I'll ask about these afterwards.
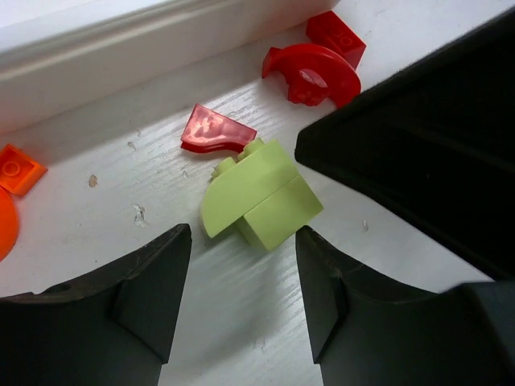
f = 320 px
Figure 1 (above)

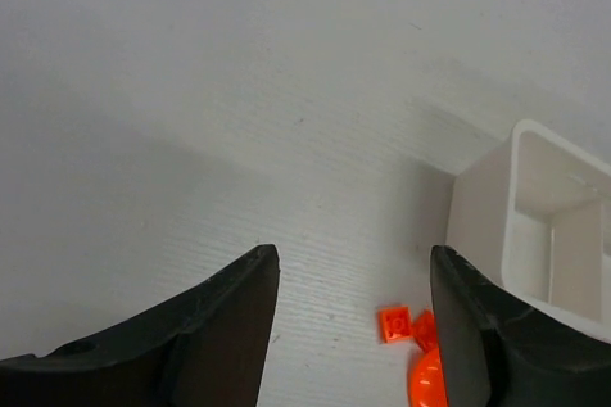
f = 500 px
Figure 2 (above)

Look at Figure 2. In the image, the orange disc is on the right.
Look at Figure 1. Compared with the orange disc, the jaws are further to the right in the image.
